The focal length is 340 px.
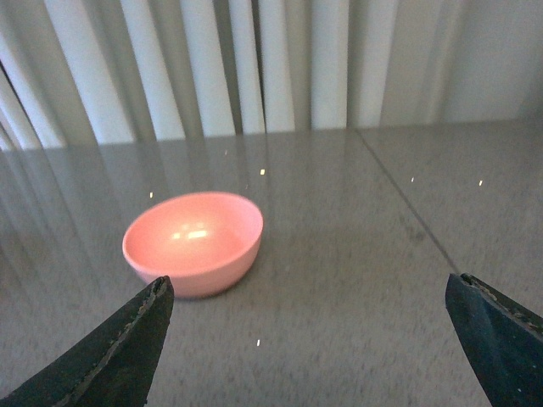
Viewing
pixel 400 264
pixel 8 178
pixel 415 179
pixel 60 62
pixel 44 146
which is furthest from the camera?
pixel 44 146

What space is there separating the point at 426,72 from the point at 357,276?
1.735ft

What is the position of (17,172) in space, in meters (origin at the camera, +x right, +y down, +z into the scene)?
(-0.461, -0.064, 0.606)

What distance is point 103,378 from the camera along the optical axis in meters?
0.07

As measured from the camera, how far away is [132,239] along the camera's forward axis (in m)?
0.33

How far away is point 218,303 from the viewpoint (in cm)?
31.6

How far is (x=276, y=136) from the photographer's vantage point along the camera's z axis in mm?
681

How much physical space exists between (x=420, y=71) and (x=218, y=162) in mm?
442

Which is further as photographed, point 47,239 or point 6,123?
point 6,123

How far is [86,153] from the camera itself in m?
0.67

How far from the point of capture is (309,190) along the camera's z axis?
49.2 cm

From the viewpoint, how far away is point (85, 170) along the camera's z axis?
1.951ft

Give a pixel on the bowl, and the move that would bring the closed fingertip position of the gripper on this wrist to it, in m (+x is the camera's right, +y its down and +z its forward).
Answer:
[193, 242], offset (-0.097, 0.017, 0.286)

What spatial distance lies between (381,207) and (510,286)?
6.64 inches

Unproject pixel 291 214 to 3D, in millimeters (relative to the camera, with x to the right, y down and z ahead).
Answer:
(25, 8, 441)

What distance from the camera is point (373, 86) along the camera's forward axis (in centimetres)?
66.9

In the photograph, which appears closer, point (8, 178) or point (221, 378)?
point (221, 378)

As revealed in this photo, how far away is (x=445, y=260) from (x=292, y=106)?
45.1 centimetres
